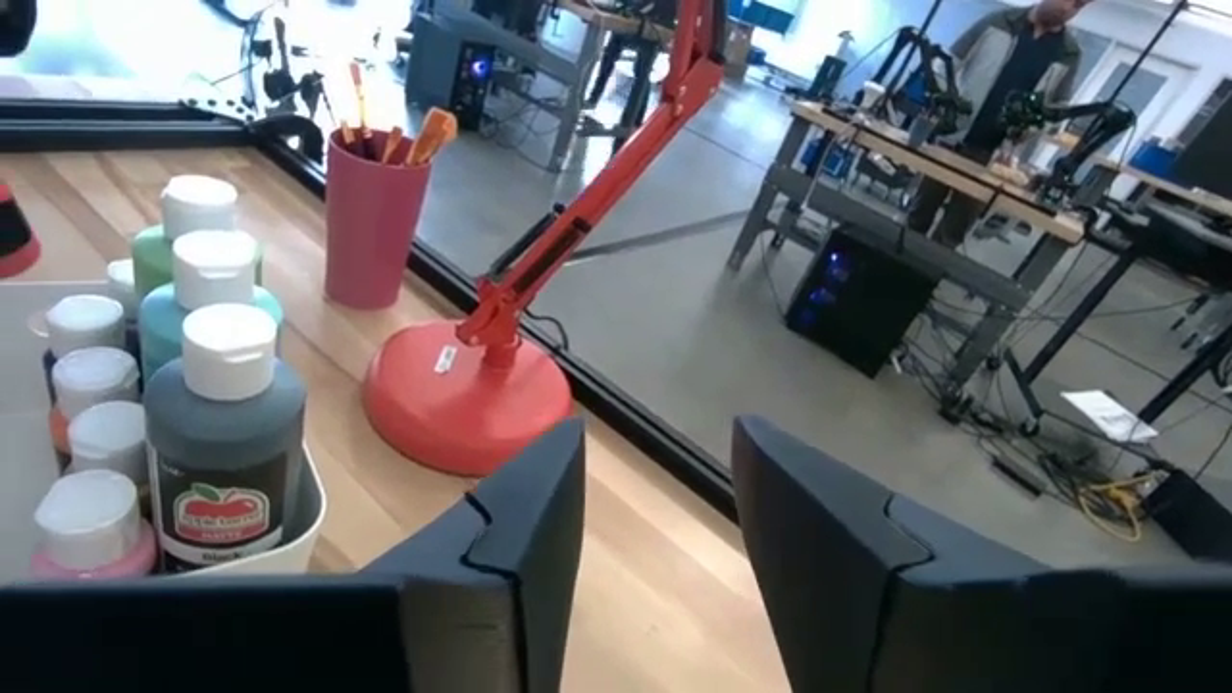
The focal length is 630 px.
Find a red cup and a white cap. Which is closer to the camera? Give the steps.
Red cup: at (374, 191), depth ≈ 46.0 cm
White cap: at (228, 328), depth ≈ 20.6 cm
Depths: 20.6 < 46.0
Answer: white cap
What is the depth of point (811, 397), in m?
2.337
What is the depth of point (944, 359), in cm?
281.4
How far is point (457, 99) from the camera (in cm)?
339.6
